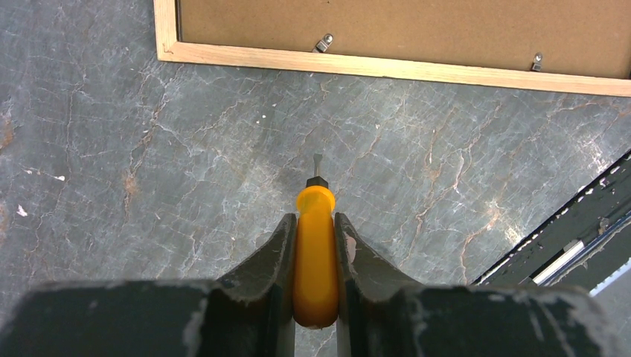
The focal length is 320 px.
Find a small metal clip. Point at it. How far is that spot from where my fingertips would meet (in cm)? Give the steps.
Where the fingertips would meet: at (316, 219), depth ≈ 14.9 cm
Small metal clip: at (323, 44), depth ≈ 26.4 cm
Ahead = object depth - fingertip depth = 26.4 - 14.9 = 11.5 cm
Right of the fingertips ≈ 0.4 cm
Down from the fingertips ≈ -12.9 cm
Total distance = √(ahead² + right² + down²) = √(11.5² + 0.4² + (-12.9)²) = 17.3 cm
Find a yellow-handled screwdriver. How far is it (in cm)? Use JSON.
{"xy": [316, 260], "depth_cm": 11.1}
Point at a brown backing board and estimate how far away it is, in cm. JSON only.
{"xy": [489, 33], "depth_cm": 27.8}
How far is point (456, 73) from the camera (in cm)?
28.4
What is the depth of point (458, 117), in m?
0.307
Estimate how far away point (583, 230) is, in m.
0.361
